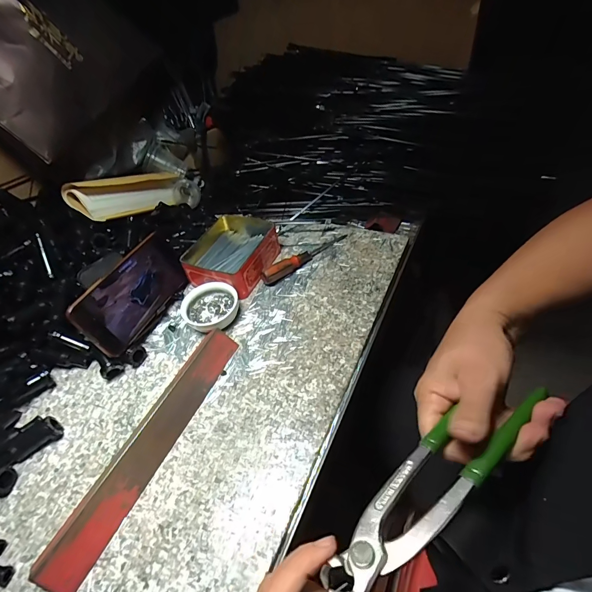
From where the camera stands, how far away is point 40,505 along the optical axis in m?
0.34

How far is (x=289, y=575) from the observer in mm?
182

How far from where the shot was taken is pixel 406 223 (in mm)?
591

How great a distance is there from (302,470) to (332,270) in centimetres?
27.2

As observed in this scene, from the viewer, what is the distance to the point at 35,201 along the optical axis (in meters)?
0.59

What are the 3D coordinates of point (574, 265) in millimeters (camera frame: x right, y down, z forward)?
(228, -25, 290)

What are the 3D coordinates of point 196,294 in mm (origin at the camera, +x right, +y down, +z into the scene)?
(-134, -2, 477)

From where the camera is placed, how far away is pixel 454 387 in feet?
0.85

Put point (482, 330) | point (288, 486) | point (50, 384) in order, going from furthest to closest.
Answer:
point (50, 384) → point (288, 486) → point (482, 330)

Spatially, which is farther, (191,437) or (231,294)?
(231,294)

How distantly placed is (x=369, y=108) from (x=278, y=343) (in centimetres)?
44.0

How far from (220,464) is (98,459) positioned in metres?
0.13

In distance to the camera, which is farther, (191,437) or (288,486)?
(191,437)

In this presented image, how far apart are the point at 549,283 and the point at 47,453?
1.663 ft

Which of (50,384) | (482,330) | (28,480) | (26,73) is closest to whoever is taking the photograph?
(482,330)

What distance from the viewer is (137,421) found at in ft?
1.26

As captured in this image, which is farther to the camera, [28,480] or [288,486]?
[28,480]

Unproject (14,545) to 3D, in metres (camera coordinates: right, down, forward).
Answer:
(-0.250, 0.221, 0.315)

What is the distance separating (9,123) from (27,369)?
1.090ft

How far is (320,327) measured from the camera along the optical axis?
17.26 inches

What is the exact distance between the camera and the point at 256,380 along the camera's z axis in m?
0.40

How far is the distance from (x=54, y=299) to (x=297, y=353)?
31.5 cm

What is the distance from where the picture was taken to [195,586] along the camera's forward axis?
10.89 inches
